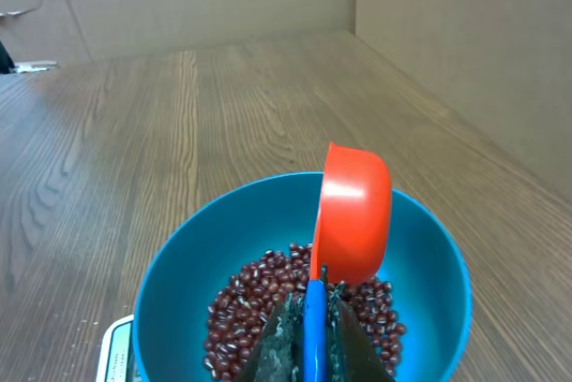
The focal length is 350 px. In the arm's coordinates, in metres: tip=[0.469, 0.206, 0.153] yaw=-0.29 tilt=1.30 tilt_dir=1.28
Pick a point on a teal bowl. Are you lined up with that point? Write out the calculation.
Teal bowl: at (259, 218)
Where the gripper would land if lowered straight down: below the picture
Offset right in the picture: about -0.047 m
Offset up in the picture: about 0.129 m
Picture right, in the arm's axes = (cos(yaw), sin(yaw)) = (cos(-0.29), sin(-0.29)) = (0.958, -0.286)
Picture up, in the arm's axes = (-sin(yaw), cos(yaw)) = (0.286, 0.958)
Move = offset right * picture right + offset up * picture up = -0.047 * (0.958, -0.286) + 0.129 * (0.286, 0.958) = (-0.008, 0.137) m
Goal = tip + move = (0.469, 0.206) + (-0.008, 0.137) = (0.461, 0.343) m
Length of the move = sqrt((-0.008)^2 + 0.137^2) = 0.137 m
Lined up (within 0.02 m)? 0.137 >= 0.02, so no
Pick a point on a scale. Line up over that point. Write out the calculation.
Scale: at (117, 352)
Where the gripper would land if lowered straight down: below the picture
Offset right in the picture: about -0.144 m
Offset up in the picture: about 0.062 m
Picture right, in the arm's axes = (cos(yaw), sin(yaw)) = (cos(-0.29), sin(-0.29)) = (0.958, -0.286)
Picture up, in the arm's axes = (-sin(yaw), cos(yaw)) = (0.286, 0.958)
Move = offset right * picture right + offset up * picture up = -0.144 * (0.958, -0.286) + 0.062 * (0.286, 0.958) = (-0.120, 0.101) m
Goal = tip + move = (0.469, 0.206) + (-0.120, 0.101) = (0.349, 0.307) m
Length of the move = sqrt((-0.120)^2 + 0.101^2) = 0.157 m
Lined up before the move (within 0.02 m)? 0.157 >= 0.02, so no
